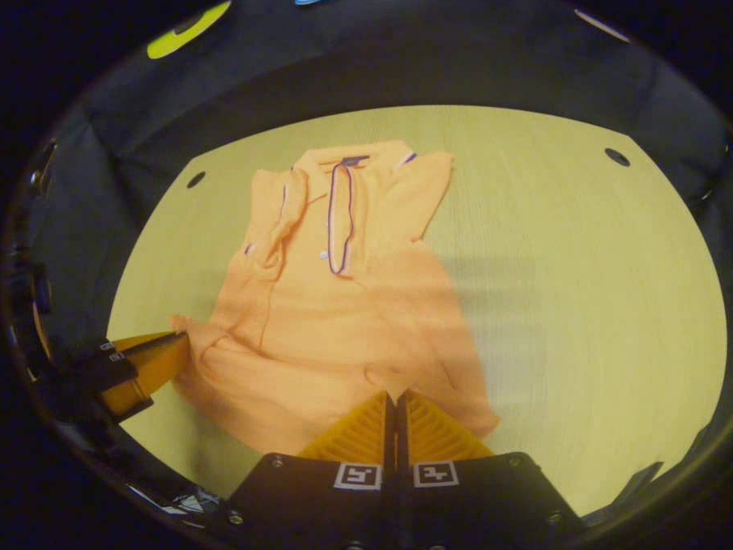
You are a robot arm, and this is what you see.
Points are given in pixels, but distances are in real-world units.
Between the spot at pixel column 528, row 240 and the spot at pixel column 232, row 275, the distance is 312mm.
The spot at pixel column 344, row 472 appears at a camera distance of 60mm.
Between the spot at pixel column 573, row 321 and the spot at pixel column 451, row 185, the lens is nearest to the spot at pixel column 573, row 321.
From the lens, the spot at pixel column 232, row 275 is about 259mm away.
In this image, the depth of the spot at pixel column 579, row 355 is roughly 152mm.
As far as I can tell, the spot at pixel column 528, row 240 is 216mm from the camera.
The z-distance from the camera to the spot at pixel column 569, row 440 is 118mm.
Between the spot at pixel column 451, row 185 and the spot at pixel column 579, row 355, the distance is 243mm.
